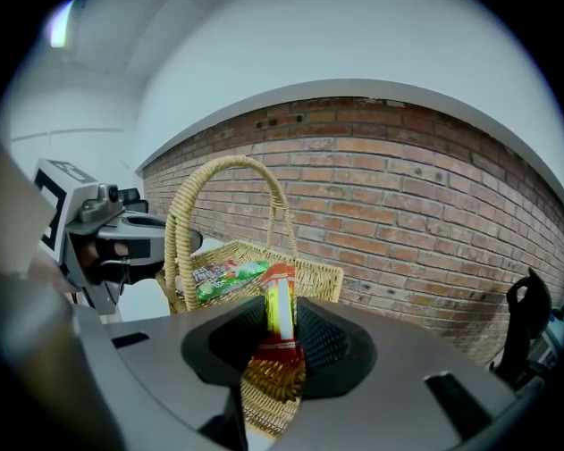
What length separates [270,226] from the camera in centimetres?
20.3

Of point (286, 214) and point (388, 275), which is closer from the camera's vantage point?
point (286, 214)

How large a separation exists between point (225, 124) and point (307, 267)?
2.780ft

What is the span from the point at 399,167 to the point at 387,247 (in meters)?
0.288

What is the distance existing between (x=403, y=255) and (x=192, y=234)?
2.034 ft

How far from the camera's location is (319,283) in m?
0.168

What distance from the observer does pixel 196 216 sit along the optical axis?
2.915 ft

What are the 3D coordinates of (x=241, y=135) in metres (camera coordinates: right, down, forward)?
(-0.201, -0.458, 0.602)

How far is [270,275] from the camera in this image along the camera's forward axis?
0.393 feet

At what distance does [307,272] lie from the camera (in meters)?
0.184

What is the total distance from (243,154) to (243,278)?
0.637 m

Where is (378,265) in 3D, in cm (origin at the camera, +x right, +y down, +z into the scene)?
(37.4, 15.1, 44.6)

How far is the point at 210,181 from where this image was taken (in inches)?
29.77

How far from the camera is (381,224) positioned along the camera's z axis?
0.423 m

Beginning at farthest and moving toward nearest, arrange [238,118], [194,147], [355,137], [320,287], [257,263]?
[194,147], [238,118], [355,137], [257,263], [320,287]

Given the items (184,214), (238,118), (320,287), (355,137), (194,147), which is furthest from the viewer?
(194,147)

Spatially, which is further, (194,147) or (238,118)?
(194,147)

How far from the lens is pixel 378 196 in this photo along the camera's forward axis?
41.2 centimetres

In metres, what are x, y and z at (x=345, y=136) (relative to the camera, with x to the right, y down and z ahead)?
(0.229, -0.326, 0.419)

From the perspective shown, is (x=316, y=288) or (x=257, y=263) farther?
(x=257, y=263)

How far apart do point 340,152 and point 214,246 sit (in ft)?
2.532

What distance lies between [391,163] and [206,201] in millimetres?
963

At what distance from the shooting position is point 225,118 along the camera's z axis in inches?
21.95
